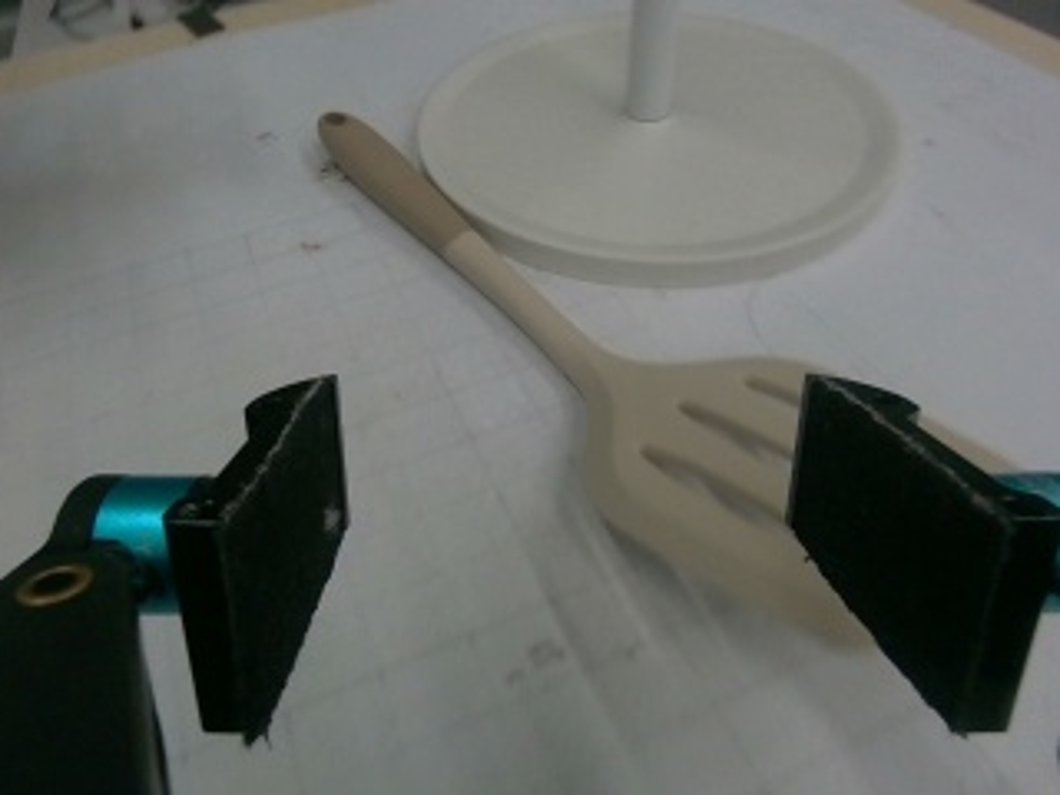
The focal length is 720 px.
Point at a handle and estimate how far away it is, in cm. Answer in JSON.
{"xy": [379, 170], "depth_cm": 30.0}
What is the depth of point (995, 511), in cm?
6.8
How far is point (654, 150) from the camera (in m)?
0.299
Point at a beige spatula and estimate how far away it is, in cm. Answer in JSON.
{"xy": [690, 422], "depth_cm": 20.0}
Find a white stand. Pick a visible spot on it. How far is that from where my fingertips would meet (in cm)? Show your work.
Where the fingertips would meet: at (549, 452), depth ≈ 11.2 cm
White stand: at (687, 173), depth ≈ 28.6 cm
Forward = object depth - fingertip depth = 28.6 - 11.2 = 17.4 cm
Right of the fingertips ≈ 6.9 cm
Down from the fingertips ≈ -9.8 cm
Distance = √(forward² + right² + down²) = √(17.4² + 6.9² + (-9.8)²) = 21.1 cm
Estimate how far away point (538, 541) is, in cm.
19.7
